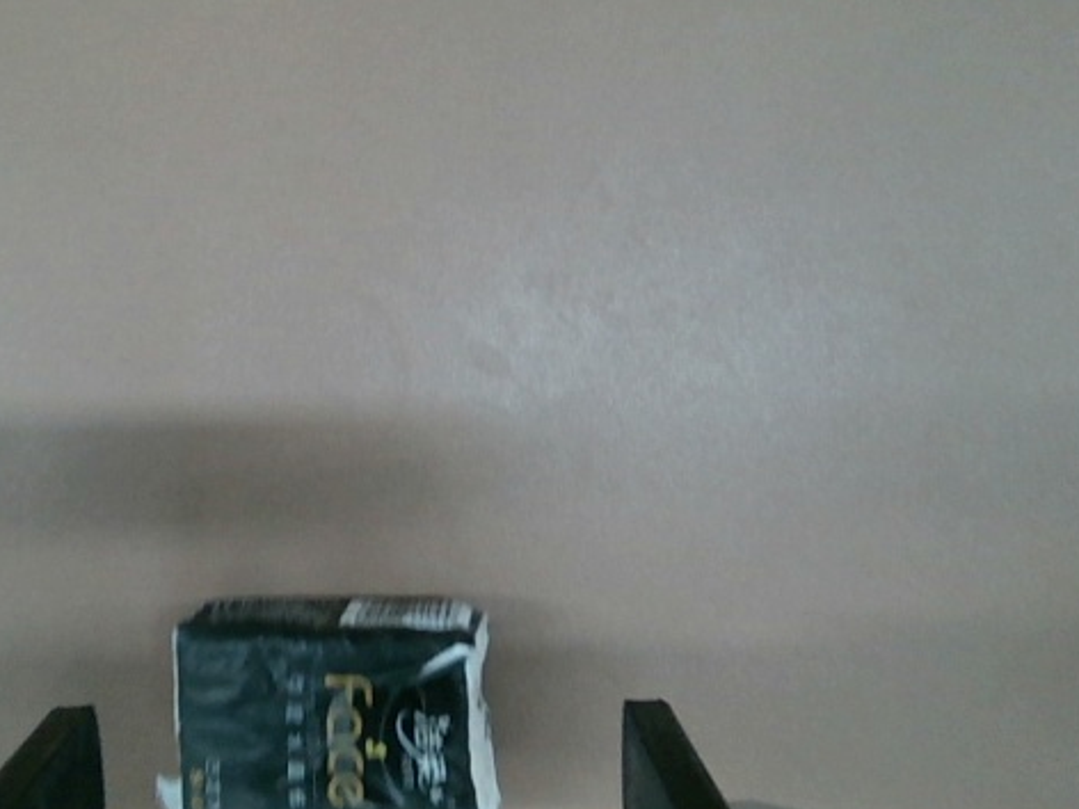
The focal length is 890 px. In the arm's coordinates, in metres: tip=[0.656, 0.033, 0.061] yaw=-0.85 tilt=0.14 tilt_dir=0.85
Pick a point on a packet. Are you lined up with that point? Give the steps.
Packet: pixel (330, 750)
Where the gripper would land: (375, 669)
Offset right in the picture ≈ -0.010 m
Offset up in the picture ≈ -0.019 m
Picture right, in the arm's axes = (cos(yaw), sin(yaw)) = (cos(-0.85), sin(-0.85)) = (0.660, -0.751)
Picture up, in the arm's axes = (-sin(yaw), cos(yaw)) = (0.751, 0.660)
Move = offset right · picture right + offset up · picture up = -0.010 · (0.660, -0.751) + (-0.019) · (0.751, 0.660) = (-0.021, -0.005) m
New position = tip + move = (0.656, 0.033) + (-0.021, -0.005) = (0.635, 0.028) m
Length of the move = √((-0.021)² + (-0.005)²) = 0.022 m
Lined up (within 0.02 m)? 0.022 ≥ 0.02, so no
